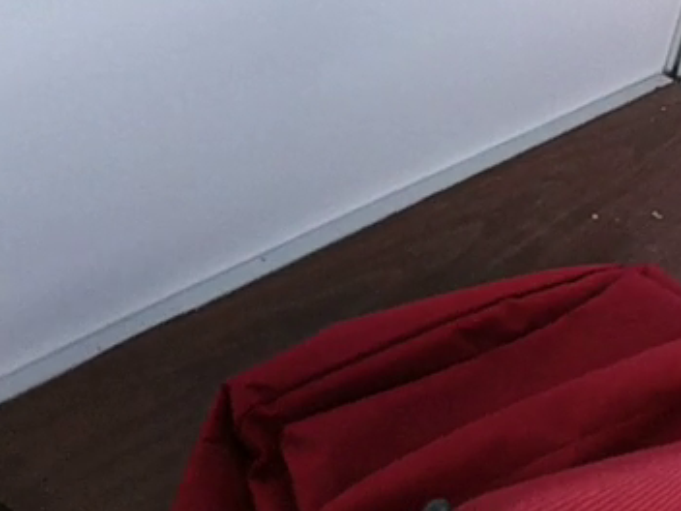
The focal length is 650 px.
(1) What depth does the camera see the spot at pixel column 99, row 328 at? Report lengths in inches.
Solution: about 18.3 inches
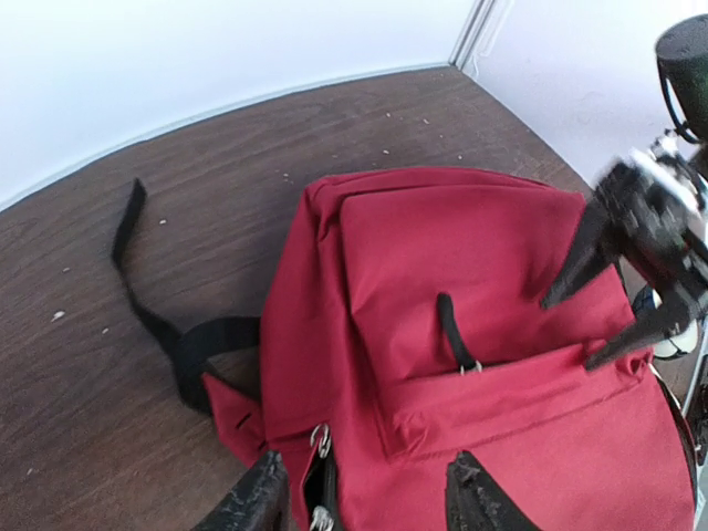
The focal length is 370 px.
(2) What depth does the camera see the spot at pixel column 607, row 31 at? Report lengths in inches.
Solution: about 17.3 inches
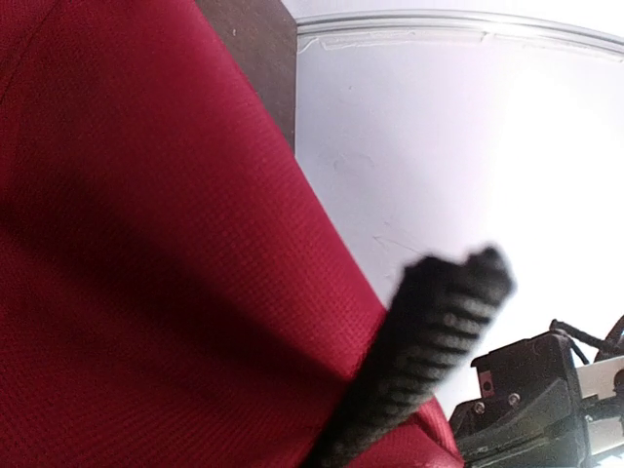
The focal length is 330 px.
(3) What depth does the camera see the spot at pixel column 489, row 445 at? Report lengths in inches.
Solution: about 3.8 inches
